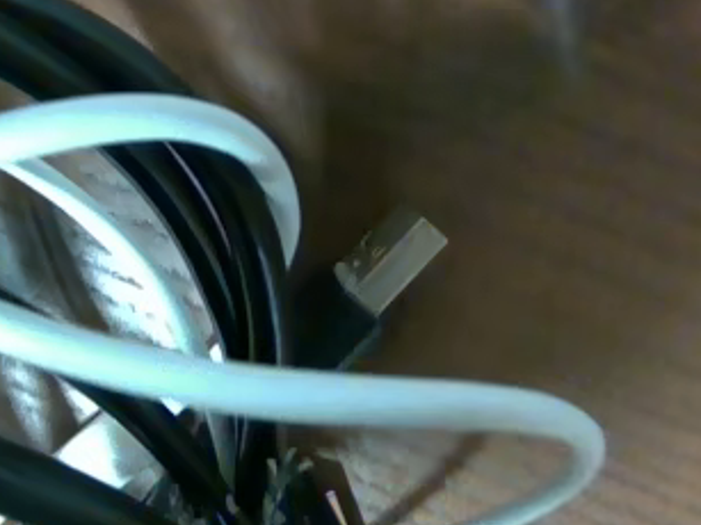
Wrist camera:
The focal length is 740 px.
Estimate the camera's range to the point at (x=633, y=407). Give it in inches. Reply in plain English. The point at (x=633, y=407) is at a depth of 4.3 inches.
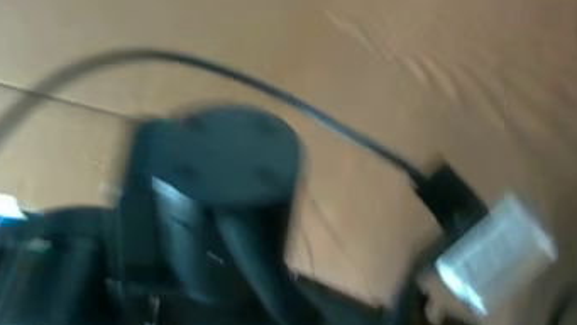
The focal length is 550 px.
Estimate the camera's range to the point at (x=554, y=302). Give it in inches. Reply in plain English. The point at (x=554, y=302) is at a depth of 10.9 inches.
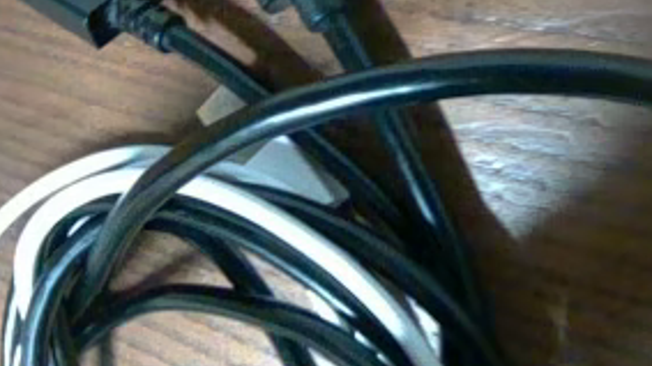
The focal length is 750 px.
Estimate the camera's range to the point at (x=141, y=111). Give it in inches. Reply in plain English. The point at (x=141, y=111) is at a depth of 5.2 inches.
